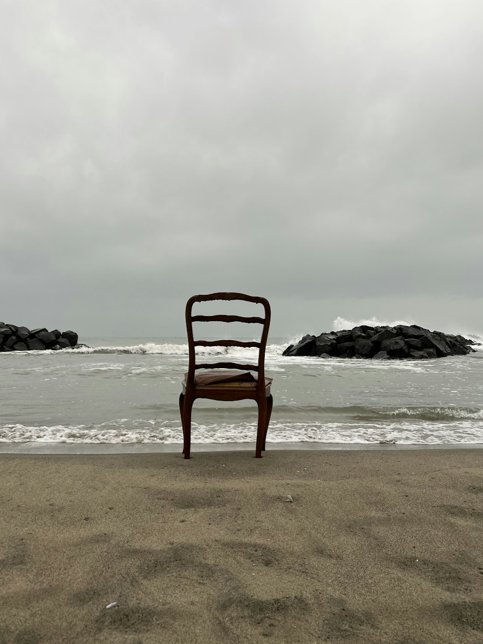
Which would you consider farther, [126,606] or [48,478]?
[48,478]

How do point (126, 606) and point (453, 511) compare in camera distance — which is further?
point (453, 511)

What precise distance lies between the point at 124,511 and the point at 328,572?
1.21 meters

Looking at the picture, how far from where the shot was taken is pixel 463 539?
2.13 meters

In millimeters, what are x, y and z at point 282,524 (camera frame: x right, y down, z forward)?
(221, 1107, 2252)

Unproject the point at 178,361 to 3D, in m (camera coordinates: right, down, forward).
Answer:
(-2.51, 1.59, 16.51)

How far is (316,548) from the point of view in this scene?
6.57ft

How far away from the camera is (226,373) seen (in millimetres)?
4029

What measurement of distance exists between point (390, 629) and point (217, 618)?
1.97 ft

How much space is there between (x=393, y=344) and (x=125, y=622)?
20.6 meters

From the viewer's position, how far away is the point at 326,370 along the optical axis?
1332 cm

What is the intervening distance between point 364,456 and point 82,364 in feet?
41.9

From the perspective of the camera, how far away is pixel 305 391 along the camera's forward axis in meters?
8.13

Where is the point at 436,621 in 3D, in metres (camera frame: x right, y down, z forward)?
(0.69, 1.07, 1.49)

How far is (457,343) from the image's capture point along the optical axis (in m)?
26.5

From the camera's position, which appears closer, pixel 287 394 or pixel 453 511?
pixel 453 511

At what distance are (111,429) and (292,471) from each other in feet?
8.03

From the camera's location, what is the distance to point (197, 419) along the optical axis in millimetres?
5568

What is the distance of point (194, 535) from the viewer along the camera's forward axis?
208cm

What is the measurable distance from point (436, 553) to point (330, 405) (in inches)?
184

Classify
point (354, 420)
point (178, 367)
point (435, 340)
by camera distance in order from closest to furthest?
point (354, 420) → point (178, 367) → point (435, 340)

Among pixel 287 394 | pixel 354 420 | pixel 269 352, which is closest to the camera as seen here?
pixel 354 420

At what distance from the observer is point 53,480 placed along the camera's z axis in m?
2.92
